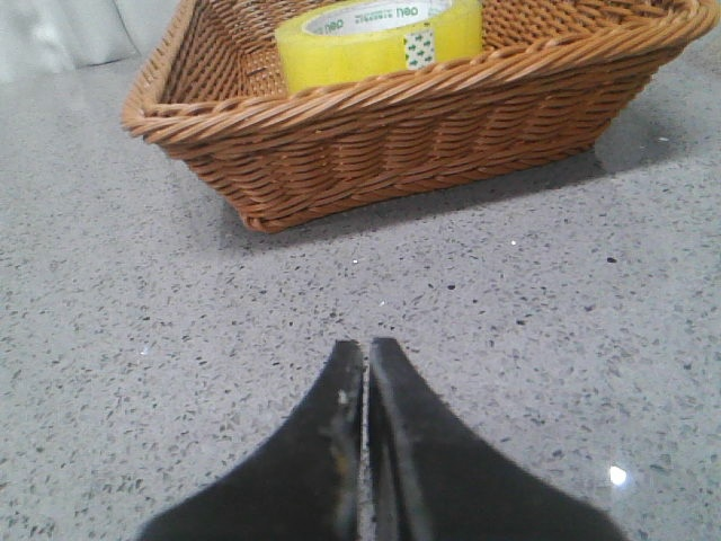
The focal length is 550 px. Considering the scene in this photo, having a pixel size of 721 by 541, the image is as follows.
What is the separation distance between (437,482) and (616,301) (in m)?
0.151

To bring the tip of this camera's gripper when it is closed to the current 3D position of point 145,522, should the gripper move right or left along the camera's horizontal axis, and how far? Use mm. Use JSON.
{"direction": "left", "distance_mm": 57}

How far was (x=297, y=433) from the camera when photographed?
7.3 cm

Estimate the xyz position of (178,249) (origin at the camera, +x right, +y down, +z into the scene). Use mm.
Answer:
(-85, 1, 259)

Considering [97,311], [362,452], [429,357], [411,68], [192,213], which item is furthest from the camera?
[192,213]

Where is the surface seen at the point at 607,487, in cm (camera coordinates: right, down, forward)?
(6.1, 5.9, 13.9)

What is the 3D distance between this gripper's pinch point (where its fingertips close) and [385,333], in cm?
7.8

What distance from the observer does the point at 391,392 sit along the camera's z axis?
87 millimetres

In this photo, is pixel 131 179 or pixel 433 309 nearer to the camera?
pixel 433 309

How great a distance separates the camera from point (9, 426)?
0.185 m

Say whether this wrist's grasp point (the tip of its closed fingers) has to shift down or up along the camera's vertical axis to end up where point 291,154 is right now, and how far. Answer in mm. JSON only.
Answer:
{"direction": "up", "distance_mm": 69}

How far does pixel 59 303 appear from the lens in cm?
23.8

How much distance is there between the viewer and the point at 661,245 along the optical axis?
0.210 metres

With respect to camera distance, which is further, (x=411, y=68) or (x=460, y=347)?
(x=411, y=68)

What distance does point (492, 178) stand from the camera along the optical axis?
26.8cm

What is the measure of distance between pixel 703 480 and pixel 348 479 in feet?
0.385

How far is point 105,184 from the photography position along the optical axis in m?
0.332

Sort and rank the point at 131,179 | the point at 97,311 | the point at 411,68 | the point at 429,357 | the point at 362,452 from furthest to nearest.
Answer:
the point at 131,179 > the point at 411,68 > the point at 97,311 > the point at 429,357 > the point at 362,452

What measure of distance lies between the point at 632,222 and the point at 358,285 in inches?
4.44

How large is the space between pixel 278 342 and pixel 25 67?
0.542 metres

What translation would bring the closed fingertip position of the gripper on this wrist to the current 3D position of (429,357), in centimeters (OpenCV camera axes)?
(2.3, 0.3, 6.5)

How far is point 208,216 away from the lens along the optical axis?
280 millimetres

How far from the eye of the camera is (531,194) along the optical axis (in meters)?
0.252

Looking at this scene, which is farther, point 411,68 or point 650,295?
point 411,68

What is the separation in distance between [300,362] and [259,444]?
0.032m

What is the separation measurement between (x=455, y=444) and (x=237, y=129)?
15.1cm

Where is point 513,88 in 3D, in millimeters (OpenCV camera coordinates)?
(57, -60, 211)
